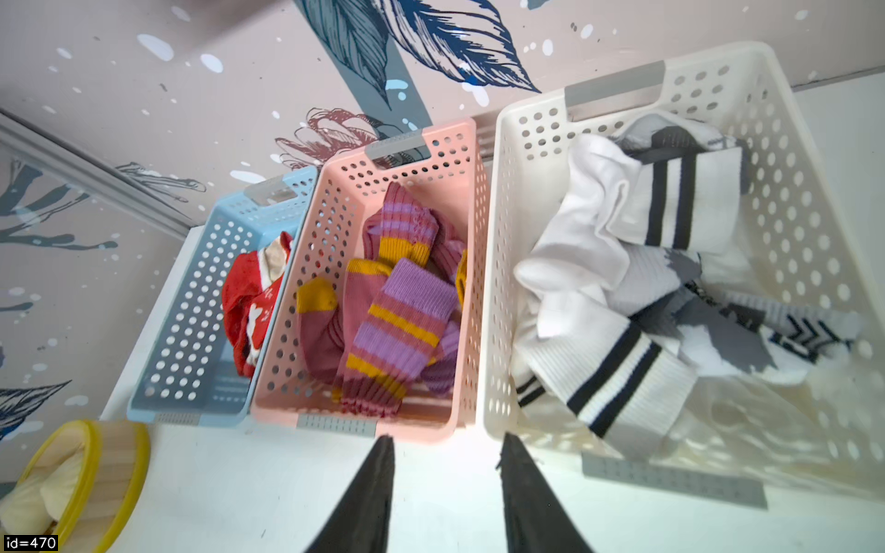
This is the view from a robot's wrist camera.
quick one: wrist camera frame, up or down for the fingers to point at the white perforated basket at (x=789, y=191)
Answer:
up
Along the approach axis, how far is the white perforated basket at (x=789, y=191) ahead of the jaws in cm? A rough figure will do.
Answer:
14
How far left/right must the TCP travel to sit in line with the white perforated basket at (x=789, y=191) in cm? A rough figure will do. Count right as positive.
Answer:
+22
